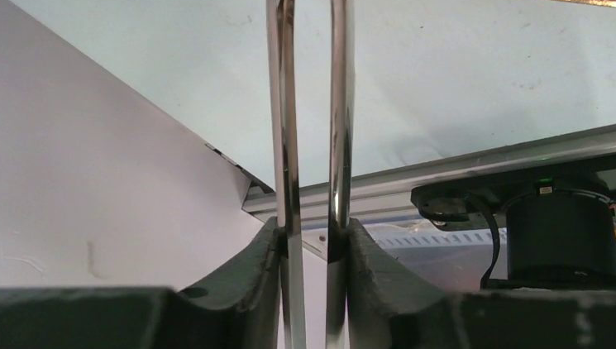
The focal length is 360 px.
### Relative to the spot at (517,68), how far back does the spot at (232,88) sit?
7.1cm

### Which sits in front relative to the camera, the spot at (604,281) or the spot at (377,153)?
the spot at (604,281)

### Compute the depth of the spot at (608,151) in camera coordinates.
20.5cm

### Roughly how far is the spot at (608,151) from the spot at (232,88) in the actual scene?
24.1cm

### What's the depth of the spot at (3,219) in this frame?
26.6cm

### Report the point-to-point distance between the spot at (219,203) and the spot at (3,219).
18.7cm

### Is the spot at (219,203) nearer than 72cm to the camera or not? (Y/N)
Y

